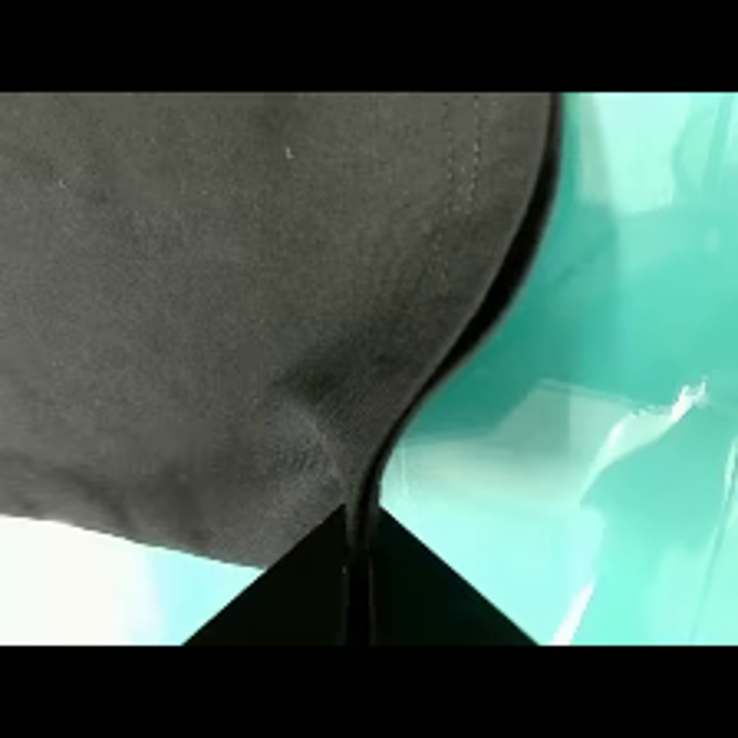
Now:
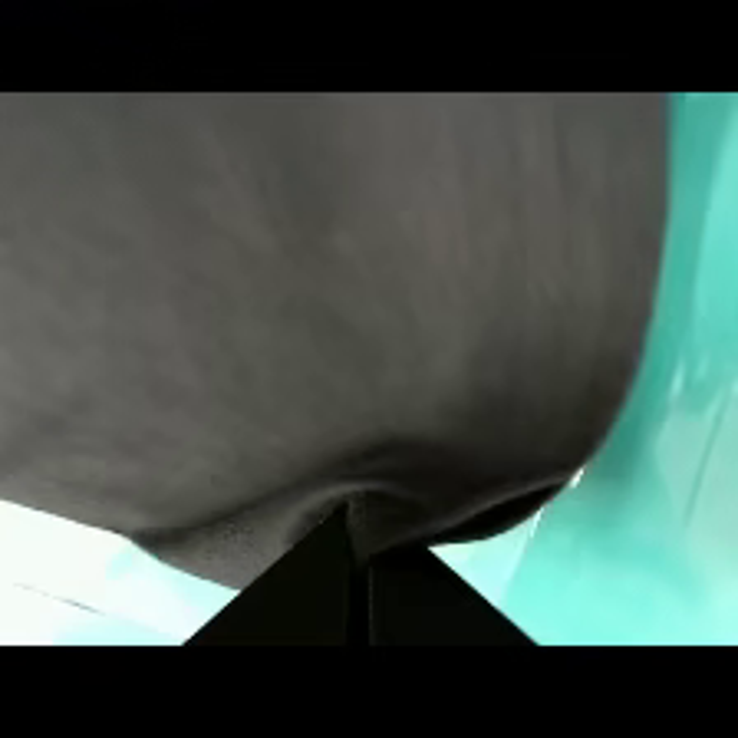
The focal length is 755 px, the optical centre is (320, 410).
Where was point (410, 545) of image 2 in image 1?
on the gripper
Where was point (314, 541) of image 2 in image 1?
on the gripper
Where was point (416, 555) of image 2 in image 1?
on the gripper
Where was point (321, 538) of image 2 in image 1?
on the gripper
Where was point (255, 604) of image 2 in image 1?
on the gripper
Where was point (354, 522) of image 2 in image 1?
on the gripper
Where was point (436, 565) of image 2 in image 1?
on the gripper
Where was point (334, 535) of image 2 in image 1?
on the gripper
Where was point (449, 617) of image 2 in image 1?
on the gripper
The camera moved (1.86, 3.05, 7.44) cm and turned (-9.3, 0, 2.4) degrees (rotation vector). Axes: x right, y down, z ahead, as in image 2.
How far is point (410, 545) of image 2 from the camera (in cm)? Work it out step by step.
Same point in image 1: it moves with the camera, so can't triangulate
Estimated depth ≈ 14.0 cm
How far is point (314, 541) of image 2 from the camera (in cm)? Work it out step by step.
Same point in image 1: it moves with the camera, so can't triangulate
Estimated depth ≈ 14.2 cm
